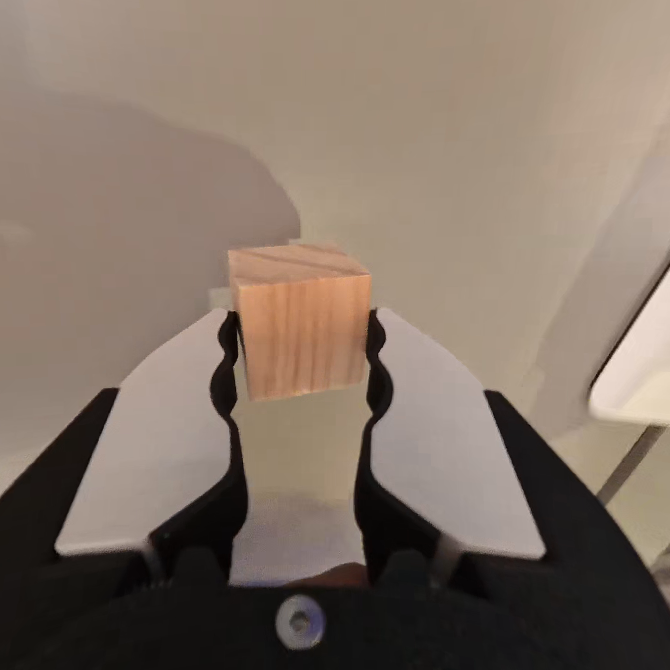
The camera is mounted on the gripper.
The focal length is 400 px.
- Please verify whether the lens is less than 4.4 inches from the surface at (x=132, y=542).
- Yes
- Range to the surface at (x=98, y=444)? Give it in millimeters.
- 74 millimeters
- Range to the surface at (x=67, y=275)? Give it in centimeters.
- 15.7 centimeters
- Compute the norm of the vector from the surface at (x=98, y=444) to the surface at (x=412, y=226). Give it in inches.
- 6.6 inches
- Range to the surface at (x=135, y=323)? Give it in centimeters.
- 17.4 centimeters
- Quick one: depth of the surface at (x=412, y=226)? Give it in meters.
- 0.199 meters
